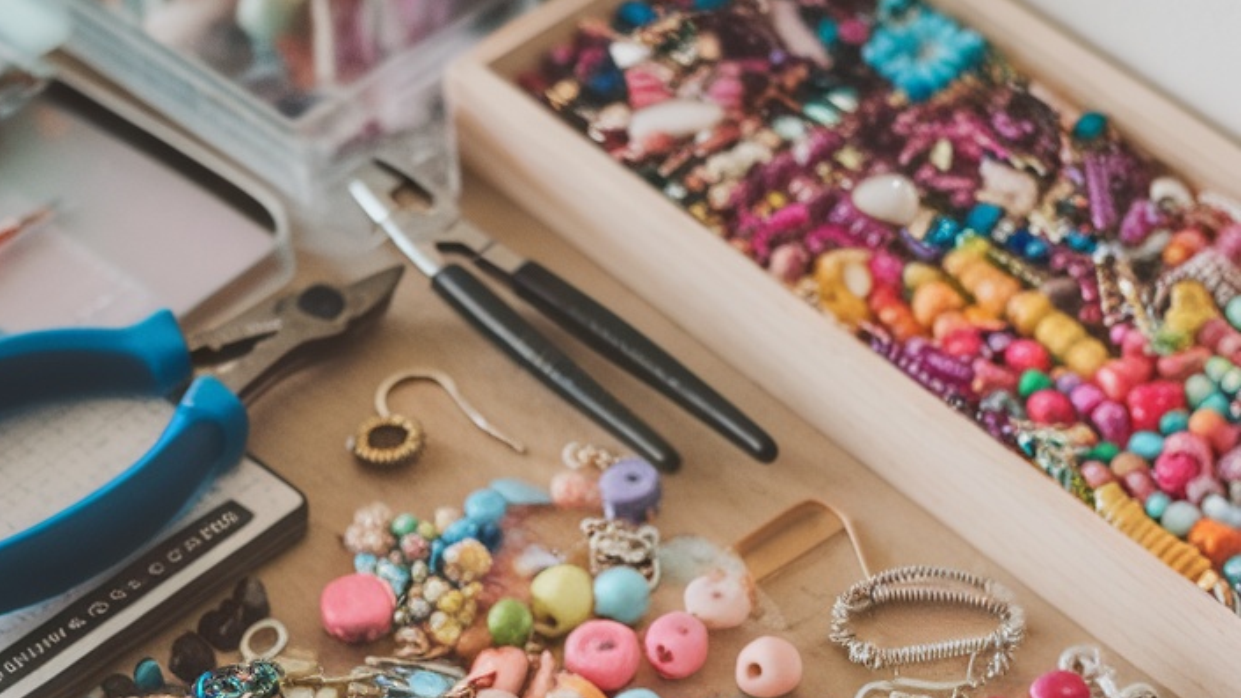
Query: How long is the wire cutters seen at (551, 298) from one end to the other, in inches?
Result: 5 inches.
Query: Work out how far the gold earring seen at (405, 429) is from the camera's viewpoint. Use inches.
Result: 30 inches.
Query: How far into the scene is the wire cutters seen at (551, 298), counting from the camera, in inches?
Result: 30 inches.
